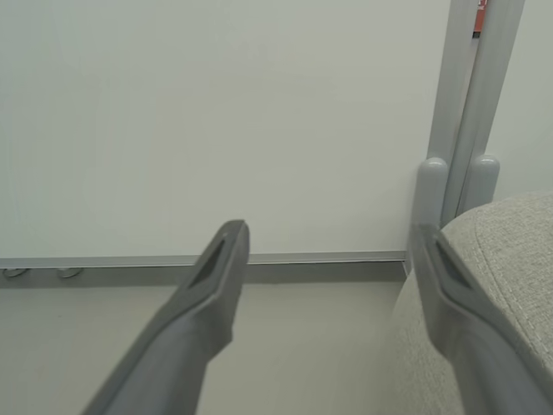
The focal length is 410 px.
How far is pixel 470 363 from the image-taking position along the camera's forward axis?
0.231ft

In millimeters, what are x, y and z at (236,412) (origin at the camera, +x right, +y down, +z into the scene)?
(-46, 242, 492)

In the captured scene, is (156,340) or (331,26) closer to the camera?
(156,340)

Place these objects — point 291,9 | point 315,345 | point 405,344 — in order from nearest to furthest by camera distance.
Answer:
point 405,344 → point 291,9 → point 315,345

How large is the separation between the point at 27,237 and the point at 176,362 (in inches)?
25.01

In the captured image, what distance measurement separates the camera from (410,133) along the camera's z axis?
499 millimetres

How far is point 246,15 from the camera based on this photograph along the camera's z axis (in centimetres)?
43.6

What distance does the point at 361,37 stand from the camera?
0.441 m

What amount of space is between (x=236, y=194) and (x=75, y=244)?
25.3 centimetres

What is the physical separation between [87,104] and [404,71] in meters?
0.375

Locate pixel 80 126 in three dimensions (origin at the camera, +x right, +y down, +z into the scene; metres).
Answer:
(-0.237, -0.099, 0.515)

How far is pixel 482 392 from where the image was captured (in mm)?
65

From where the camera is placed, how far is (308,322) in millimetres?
591

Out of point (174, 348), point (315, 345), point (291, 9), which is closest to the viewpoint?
point (174, 348)

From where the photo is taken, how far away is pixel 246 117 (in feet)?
1.637

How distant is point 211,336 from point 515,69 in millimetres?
505

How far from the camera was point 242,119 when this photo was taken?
0.500 m

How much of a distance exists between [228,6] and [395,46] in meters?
0.187

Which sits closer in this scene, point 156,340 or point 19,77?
point 156,340

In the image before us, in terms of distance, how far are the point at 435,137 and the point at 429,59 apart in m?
0.099

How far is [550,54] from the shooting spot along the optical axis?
43.8 cm

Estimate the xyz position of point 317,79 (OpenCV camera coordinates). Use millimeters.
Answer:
(49, -149, 470)

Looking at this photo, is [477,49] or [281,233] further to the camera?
[281,233]
